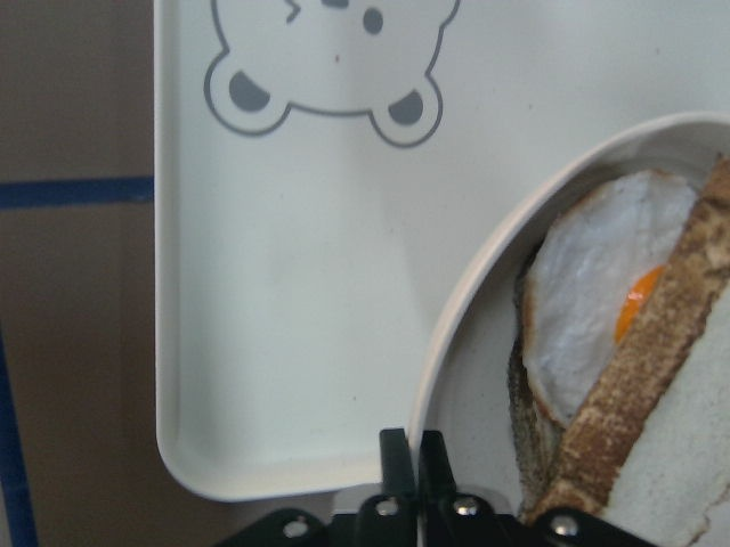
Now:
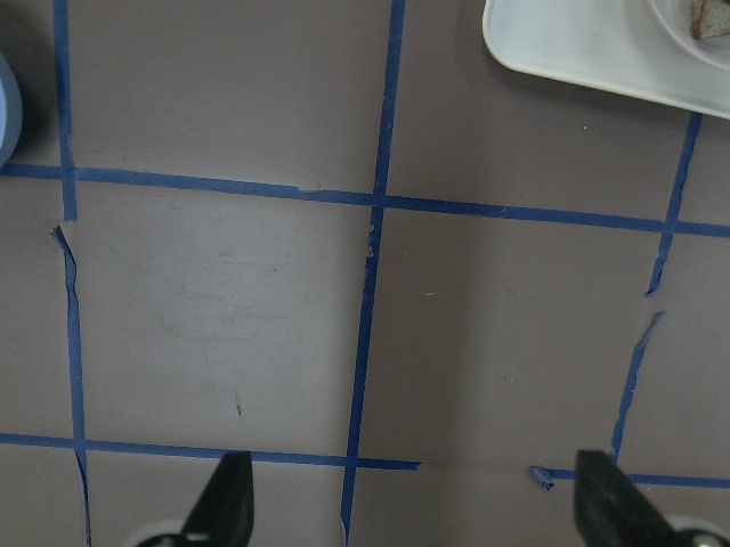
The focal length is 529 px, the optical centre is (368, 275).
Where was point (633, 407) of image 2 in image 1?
out of view
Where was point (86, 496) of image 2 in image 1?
out of view
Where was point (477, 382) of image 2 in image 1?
out of view
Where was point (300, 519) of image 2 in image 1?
out of view
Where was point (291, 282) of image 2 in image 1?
out of view
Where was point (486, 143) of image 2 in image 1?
out of view
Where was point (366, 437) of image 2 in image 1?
out of view
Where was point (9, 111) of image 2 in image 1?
out of view
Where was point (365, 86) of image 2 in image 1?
out of view
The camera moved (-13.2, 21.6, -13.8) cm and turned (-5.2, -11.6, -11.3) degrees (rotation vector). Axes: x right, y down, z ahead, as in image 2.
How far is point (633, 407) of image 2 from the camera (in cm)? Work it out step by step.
Match in image 1: out of view, so can't triangulate
Estimated depth ≈ 47.3 cm
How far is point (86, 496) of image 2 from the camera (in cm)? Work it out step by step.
Match in image 1: out of view, so can't triangulate
Estimated depth ≈ 47.9 cm
